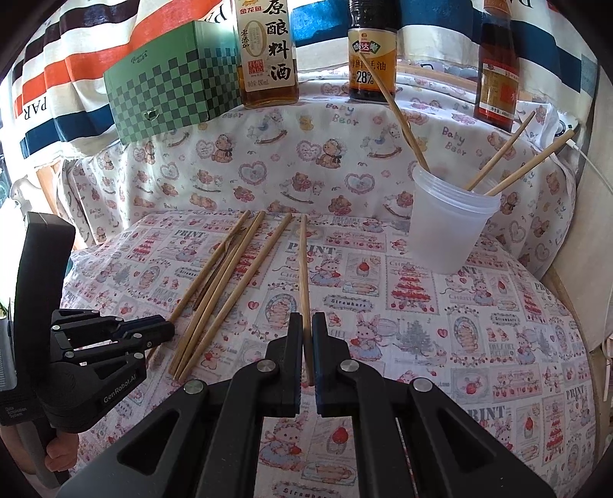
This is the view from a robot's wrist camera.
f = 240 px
The distance from pixel (188, 267) to the green checkered box at (172, 77) is 230 mm.
From pixel (402, 75) to pixel (152, 156) it is 398 mm.
The distance from the camera to pixel (152, 156) is 270 mm.
